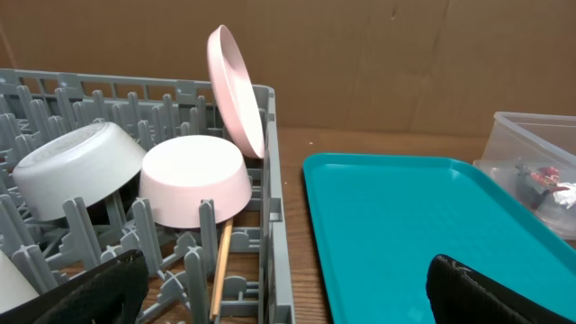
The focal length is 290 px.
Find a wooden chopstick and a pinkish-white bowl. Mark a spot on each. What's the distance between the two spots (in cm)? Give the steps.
Wooden chopstick: at (227, 232), depth ~ 28.4 cm
Pinkish-white bowl: at (194, 171), depth ~ 27.1 cm
Gap across the image ~ 6.6 cm
Depth gap = 28.4 - 27.1 = 1.3 cm
Distance = sqrt(gap across the image**2 + depth gap**2) = sqrt(6.6**2 + 1.3**2) = 6.7 cm
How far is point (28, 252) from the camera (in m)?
0.181
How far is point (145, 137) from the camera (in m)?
0.410
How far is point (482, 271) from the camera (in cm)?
31.2
